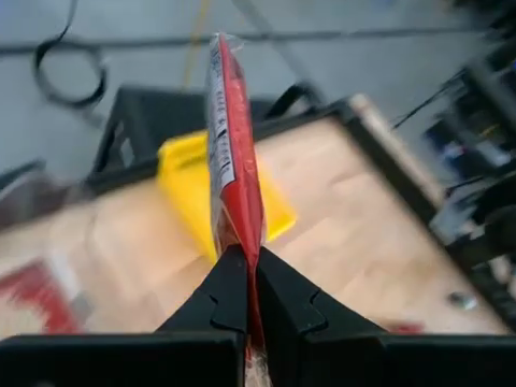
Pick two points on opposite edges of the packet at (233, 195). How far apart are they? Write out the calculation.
Physical size: about 1.6 cm
Opposite edges: (211, 198), (260, 193)
Size in the image = sqrt((260 - 211)^2 + (198 - 193)^2) = 49 px
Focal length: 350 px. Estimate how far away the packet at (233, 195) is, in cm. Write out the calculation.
Depth = focal length * physical size / size in the image = 350 * 1.6 / 49 = 11.4 cm
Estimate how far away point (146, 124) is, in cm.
82.6
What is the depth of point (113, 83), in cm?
167.2
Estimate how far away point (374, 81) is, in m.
3.039
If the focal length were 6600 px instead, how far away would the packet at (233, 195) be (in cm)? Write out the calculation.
Depth = focal length * physical size / size in the image = 6600 * 1.6 / 49 = 215.5 cm
